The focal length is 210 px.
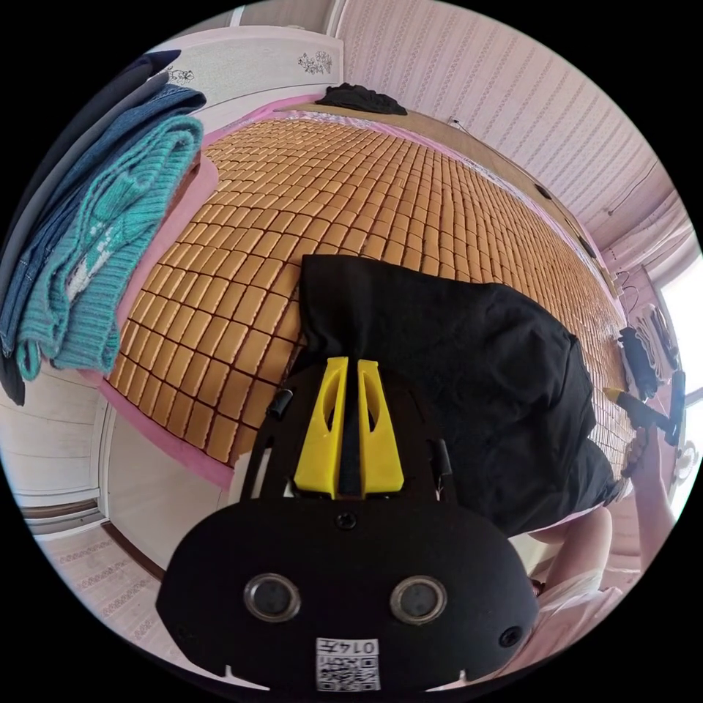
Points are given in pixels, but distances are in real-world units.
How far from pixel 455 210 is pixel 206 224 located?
1.504 ft

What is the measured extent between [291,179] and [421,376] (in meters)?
0.403

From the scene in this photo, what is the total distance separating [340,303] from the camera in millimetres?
218

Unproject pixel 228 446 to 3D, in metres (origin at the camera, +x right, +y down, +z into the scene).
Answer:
(-0.120, 0.084, 0.164)

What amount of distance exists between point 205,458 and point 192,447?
0.017 metres

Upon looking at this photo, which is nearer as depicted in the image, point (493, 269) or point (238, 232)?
point (238, 232)

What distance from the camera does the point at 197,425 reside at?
163 mm

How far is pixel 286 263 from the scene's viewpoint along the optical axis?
22.4 centimetres

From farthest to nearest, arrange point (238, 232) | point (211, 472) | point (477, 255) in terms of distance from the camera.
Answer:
point (477, 255)
point (238, 232)
point (211, 472)

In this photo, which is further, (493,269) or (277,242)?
(493,269)

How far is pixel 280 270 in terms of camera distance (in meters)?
0.220

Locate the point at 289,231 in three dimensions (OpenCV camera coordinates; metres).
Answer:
(-0.086, -0.169, 0.238)

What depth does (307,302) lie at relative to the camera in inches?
8.34

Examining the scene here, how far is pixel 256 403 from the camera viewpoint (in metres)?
0.180

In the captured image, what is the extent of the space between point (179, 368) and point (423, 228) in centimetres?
39.4

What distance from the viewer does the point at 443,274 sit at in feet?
0.849

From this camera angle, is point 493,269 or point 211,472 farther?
point 493,269

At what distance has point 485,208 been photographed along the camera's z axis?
365 millimetres

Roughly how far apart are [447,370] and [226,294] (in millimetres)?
269

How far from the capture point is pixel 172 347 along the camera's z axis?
0.179 m

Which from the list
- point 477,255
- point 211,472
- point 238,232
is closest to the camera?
point 211,472

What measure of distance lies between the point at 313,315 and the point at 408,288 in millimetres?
119

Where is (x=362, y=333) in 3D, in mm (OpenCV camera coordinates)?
(9, -26, 212)
